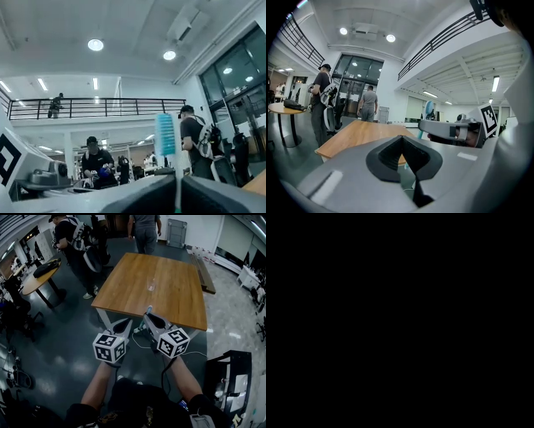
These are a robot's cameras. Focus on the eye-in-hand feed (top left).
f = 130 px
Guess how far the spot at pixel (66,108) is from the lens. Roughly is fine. Somewhere near 550 centimeters.
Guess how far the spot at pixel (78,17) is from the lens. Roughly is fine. Somewhere near 455 centimeters.
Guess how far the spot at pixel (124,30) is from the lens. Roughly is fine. Somewhere near 522 centimeters.
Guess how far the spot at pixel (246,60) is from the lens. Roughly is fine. Somewhere near 331 centimeters.
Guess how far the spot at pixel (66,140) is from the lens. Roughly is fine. Somewhere near 458 centimeters.
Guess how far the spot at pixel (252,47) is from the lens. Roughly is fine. Somewhere near 300 centimeters.
